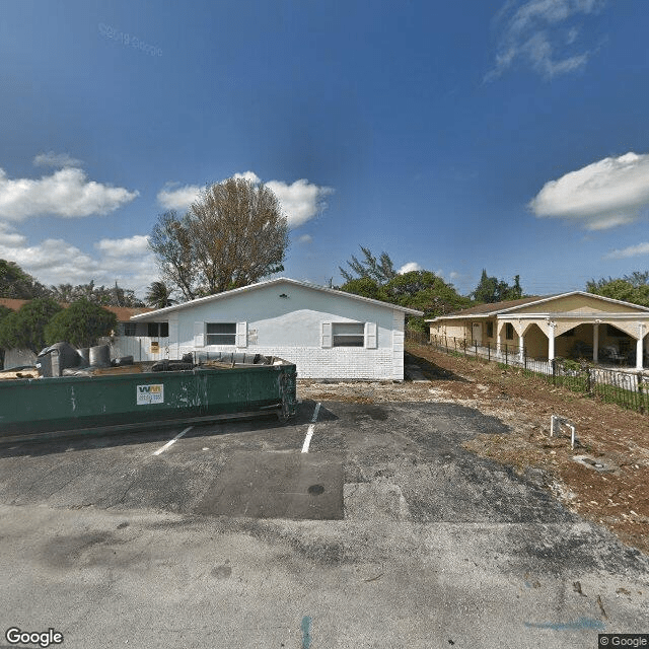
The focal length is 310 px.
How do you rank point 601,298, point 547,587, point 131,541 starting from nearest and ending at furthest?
point 547,587
point 131,541
point 601,298

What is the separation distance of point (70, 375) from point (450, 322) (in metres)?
29.6

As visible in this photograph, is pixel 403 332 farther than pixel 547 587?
Yes

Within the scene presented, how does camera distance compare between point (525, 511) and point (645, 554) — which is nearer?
point (645, 554)

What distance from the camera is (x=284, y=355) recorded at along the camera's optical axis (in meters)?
12.6

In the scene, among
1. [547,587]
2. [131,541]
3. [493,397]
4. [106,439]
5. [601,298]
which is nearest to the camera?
[547,587]

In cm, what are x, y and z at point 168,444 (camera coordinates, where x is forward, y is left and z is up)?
(592, 293, -227)

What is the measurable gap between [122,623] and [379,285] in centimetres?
4739

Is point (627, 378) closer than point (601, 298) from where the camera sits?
Yes

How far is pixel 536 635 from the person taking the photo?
7.68ft

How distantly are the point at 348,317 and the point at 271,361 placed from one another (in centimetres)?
448

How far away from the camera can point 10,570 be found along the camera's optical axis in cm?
293

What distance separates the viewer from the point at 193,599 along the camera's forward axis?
2.64m

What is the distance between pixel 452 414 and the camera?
26.3 feet

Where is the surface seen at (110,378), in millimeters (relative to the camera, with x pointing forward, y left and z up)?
(6016, 4107, -1039)

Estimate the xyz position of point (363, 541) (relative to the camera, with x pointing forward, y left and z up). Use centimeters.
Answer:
(337, -42, -232)

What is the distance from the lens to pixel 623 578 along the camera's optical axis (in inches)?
112

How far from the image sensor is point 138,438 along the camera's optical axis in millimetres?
6230

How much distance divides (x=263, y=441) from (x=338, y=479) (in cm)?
203

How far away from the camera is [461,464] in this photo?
16.8 ft

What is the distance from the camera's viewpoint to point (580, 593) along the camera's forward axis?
2.70 metres

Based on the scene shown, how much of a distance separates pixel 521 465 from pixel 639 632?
111 inches

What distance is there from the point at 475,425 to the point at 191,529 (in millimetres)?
6074
